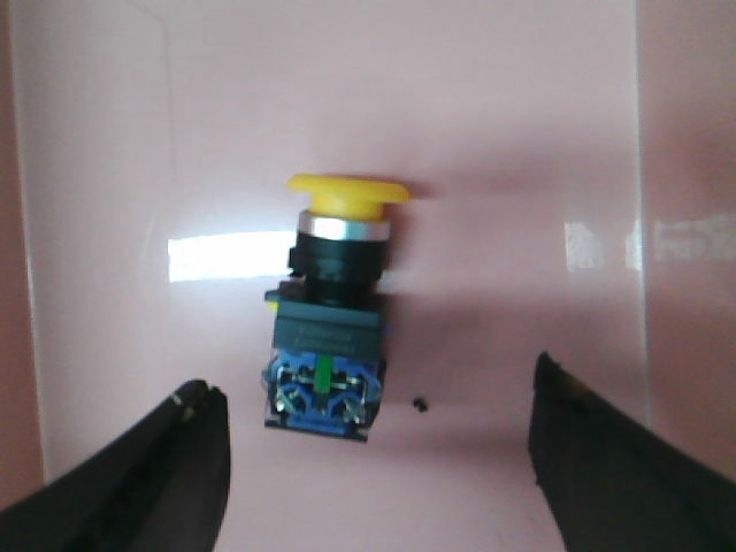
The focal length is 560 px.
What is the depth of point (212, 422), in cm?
10.9
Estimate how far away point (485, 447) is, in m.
0.20
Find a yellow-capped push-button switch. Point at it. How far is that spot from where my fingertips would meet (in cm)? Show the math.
Where the fingertips would meet: at (379, 418), depth ≈ 11.7 cm
Yellow-capped push-button switch: at (346, 198), depth ≈ 16.5 cm
Forward = object depth - fingertip depth = 16.5 - 11.7 = 4.8 cm
Right of the fingertips ≈ -0.8 cm
Down from the fingertips ≈ -5.1 cm
Total distance = √(forward² + right² + down²) = √(4.8² + (-0.8)² + (-5.1)²) = 7.0 cm
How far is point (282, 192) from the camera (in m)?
0.20
